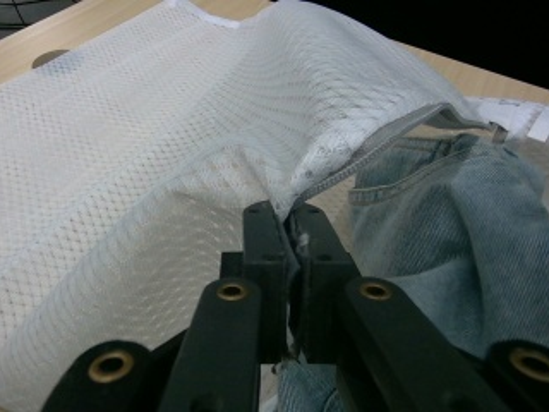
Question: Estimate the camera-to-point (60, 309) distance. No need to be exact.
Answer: About 20 cm.

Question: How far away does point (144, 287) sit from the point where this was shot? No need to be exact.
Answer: About 19 cm.

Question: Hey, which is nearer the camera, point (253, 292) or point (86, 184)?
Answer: Point (253, 292).

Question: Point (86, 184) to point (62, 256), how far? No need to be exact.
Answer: About 6 cm.

